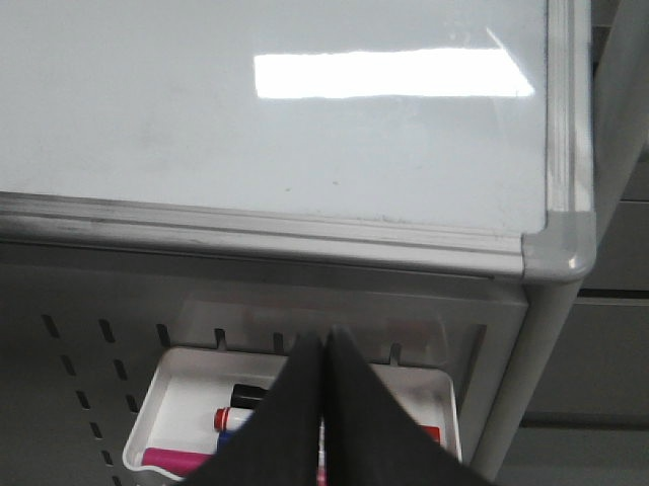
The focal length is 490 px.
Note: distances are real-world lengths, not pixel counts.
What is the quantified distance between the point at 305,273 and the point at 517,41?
0.156 meters

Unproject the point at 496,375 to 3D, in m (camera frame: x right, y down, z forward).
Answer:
(0.109, 0.093, 0.325)

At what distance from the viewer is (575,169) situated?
0.223 m

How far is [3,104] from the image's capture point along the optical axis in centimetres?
24.1

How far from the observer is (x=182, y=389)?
0.348 meters

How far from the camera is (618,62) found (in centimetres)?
20.7

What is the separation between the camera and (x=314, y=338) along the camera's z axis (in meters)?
0.107

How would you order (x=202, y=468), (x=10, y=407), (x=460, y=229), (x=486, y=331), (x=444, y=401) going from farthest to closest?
(x=10, y=407) → (x=444, y=401) → (x=486, y=331) → (x=460, y=229) → (x=202, y=468)

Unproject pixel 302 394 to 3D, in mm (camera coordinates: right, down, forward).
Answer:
(-4, 27, 84)

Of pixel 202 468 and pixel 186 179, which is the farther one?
pixel 186 179

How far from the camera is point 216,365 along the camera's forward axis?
0.360 metres

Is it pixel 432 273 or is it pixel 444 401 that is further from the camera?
pixel 444 401

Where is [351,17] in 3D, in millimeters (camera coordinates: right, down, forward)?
(11, -105, 244)

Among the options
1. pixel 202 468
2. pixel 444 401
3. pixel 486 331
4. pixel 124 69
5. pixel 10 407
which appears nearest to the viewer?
pixel 202 468

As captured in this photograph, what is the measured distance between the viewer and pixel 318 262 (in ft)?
0.739

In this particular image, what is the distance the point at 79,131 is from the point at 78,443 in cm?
33.5

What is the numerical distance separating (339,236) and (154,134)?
0.331 feet

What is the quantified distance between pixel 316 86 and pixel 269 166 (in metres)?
0.046

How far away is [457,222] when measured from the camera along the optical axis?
22.3 centimetres

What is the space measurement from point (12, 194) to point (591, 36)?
275 mm

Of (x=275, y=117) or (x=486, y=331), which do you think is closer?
(x=275, y=117)

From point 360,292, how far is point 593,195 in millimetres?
125

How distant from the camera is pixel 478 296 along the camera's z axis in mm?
278
